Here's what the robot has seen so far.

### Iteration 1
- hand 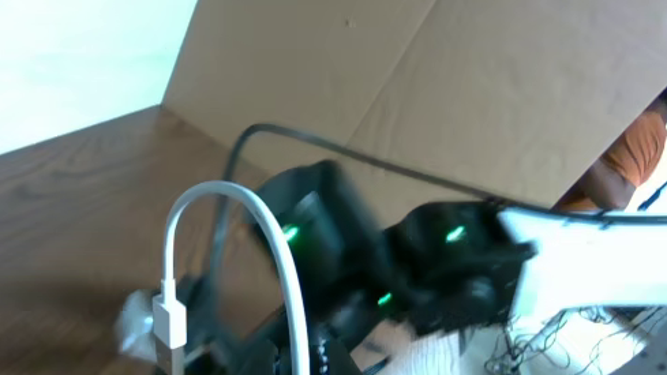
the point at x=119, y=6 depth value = 68.1 cm

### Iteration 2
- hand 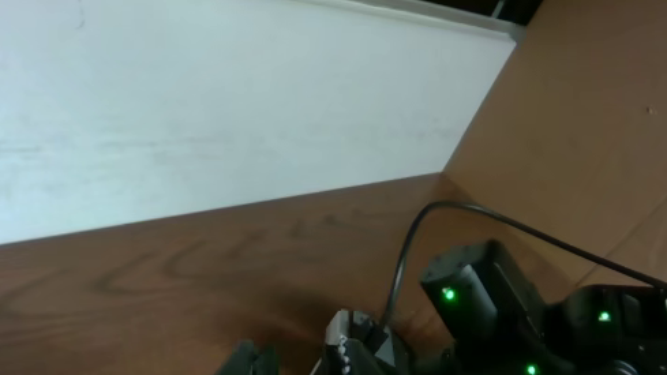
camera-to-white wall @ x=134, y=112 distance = 54.0 cm
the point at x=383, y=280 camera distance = 76.2 cm

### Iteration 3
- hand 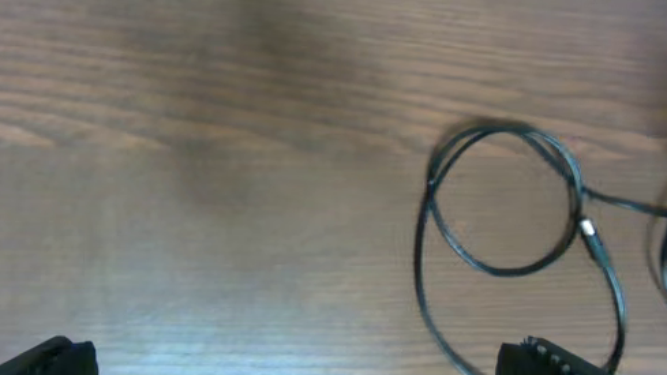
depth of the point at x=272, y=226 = 30.7 cm
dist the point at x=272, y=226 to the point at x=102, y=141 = 12.8 cm

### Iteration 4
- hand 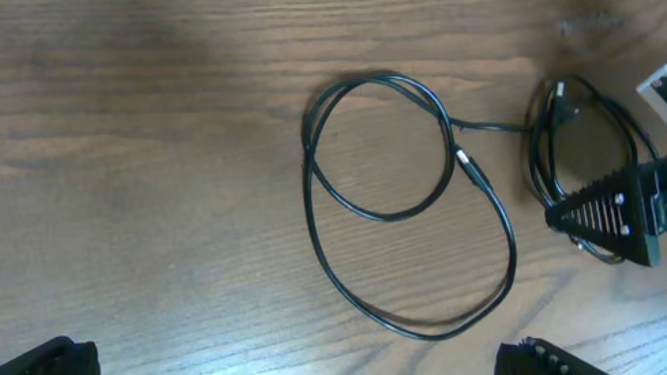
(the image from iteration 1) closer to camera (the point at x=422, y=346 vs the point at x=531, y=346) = The point at x=422, y=346

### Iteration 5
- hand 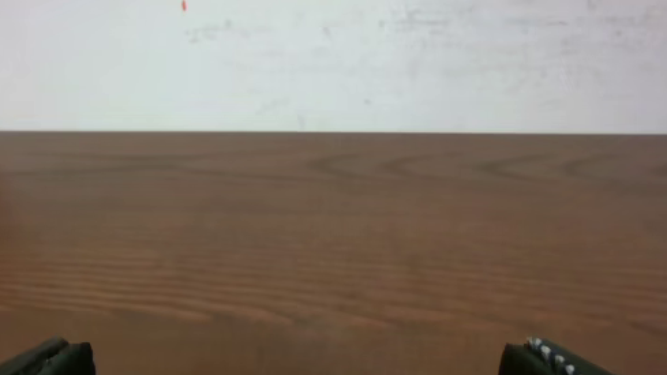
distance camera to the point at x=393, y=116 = 61.0 cm
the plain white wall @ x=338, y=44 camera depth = 56.7 cm
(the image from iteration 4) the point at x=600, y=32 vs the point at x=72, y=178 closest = The point at x=72, y=178
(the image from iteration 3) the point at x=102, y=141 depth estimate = 28.8 cm
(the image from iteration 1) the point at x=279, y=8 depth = 86.9 cm
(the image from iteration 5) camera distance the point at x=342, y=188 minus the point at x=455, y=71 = -9.3 cm
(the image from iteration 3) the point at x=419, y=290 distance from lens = 32.5 cm
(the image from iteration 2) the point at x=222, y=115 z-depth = 63.2 cm
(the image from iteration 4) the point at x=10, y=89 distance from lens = 27.2 cm
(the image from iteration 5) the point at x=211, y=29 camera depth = 55.9 cm
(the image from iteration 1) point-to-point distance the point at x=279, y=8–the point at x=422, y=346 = 68.7 cm
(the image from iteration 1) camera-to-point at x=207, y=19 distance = 90.7 cm
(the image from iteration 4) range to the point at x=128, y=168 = 28.9 cm
